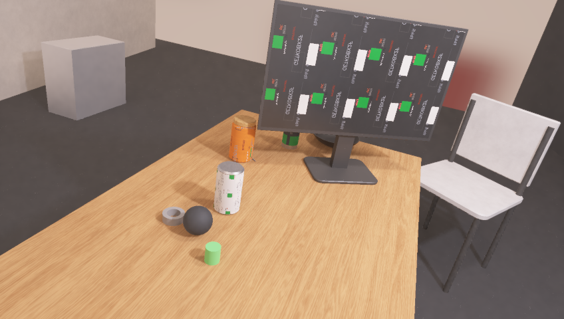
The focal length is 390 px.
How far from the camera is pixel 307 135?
1.54m

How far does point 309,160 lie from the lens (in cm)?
131.5

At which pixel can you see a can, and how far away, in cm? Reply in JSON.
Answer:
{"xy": [228, 187], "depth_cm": 93.5}

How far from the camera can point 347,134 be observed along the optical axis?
1.23m

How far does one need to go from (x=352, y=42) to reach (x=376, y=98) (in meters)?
0.20

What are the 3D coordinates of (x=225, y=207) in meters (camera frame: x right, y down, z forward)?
(-0.139, 0.117, 0.959)

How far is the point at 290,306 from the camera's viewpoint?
73.9 centimetres

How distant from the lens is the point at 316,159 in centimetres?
133.3

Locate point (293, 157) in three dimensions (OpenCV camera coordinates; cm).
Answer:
(4.0, -0.6, 133.8)

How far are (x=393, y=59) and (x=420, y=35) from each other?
99 mm

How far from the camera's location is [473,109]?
203.0 cm

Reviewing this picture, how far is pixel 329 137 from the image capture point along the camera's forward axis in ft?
5.09

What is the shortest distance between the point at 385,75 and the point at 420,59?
11.4cm

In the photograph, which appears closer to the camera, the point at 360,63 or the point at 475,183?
the point at 360,63

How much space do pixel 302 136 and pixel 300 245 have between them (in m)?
0.68

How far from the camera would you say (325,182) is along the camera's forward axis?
120.2 centimetres

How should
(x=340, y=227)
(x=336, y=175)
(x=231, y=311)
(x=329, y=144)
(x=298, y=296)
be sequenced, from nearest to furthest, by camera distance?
(x=231, y=311) < (x=298, y=296) < (x=340, y=227) < (x=336, y=175) < (x=329, y=144)

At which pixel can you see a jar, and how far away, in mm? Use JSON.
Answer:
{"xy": [242, 138], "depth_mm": 1200}

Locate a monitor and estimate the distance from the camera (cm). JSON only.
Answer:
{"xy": [354, 80], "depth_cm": 115.4}

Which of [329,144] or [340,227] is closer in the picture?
[340,227]
